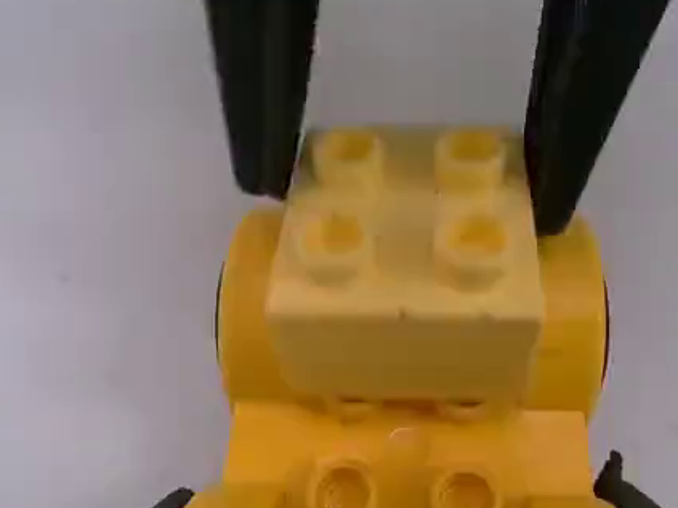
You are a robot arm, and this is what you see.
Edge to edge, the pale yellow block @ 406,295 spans 1.2 in.
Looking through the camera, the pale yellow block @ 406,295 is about 2.8 in away.
